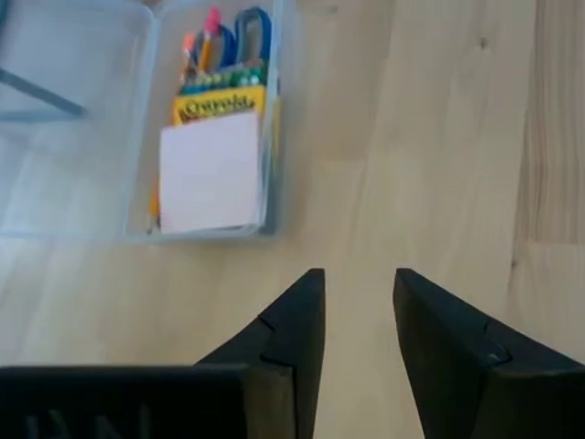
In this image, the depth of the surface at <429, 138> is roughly 10.0 inches.
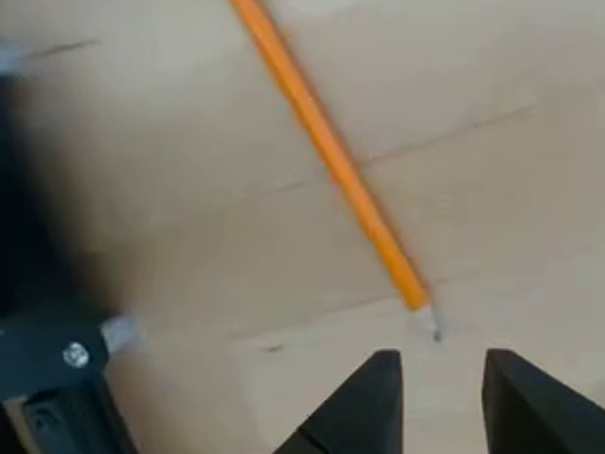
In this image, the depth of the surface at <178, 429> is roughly 10.3 inches.
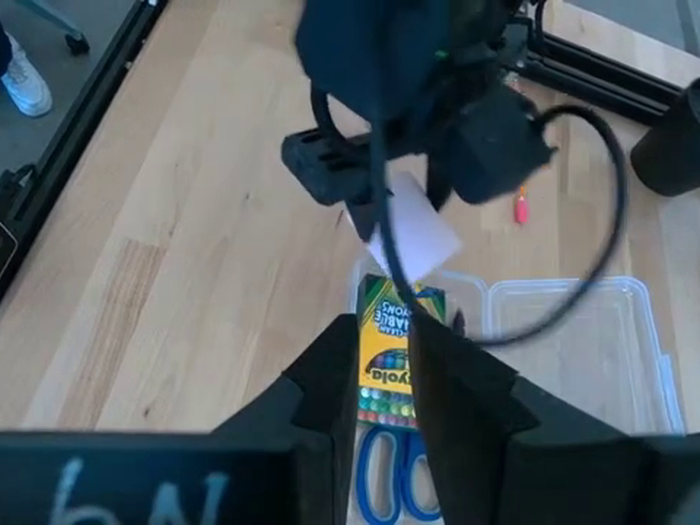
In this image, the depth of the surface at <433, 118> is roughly 10.6 inches.
